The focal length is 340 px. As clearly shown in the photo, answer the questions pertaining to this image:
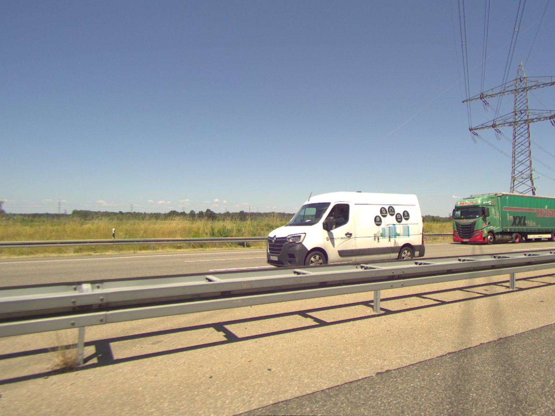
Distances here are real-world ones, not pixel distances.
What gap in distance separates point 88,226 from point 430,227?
2189cm

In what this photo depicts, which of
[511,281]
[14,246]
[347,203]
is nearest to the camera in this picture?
[511,281]

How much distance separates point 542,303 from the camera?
5593 millimetres

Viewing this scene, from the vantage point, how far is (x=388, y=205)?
11.4 meters

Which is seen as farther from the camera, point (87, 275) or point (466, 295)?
point (87, 275)

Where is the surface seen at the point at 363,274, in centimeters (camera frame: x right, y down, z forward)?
(122, 91, 476)

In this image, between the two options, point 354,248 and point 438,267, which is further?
point 354,248

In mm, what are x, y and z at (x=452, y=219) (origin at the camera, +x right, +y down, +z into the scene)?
(6623, 414, 12598)

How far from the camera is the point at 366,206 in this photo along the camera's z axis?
37.2 ft

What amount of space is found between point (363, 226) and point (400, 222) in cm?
165

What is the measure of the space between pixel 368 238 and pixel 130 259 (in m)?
9.46

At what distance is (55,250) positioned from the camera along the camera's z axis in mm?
19687

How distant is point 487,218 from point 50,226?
31.3 meters

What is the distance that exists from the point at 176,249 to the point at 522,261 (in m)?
16.9

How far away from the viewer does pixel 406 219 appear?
1142 centimetres

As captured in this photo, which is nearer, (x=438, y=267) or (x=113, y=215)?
(x=438, y=267)

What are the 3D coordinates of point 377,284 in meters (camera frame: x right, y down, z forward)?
(1.47, 1.08, 4.92)

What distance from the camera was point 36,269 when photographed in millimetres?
11296

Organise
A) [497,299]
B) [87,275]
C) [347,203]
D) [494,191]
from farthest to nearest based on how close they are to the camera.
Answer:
[494,191] → [347,203] → [87,275] → [497,299]

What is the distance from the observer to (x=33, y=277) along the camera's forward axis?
919 cm

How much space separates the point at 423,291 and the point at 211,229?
66.7ft

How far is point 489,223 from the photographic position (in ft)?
86.4

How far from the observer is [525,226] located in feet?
94.3
